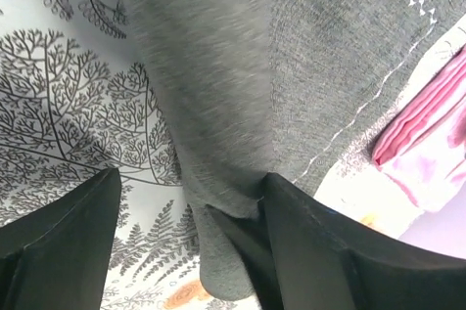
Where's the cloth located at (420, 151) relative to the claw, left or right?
Going by the photo, right.

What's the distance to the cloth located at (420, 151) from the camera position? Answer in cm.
I'd say 38.8 cm.

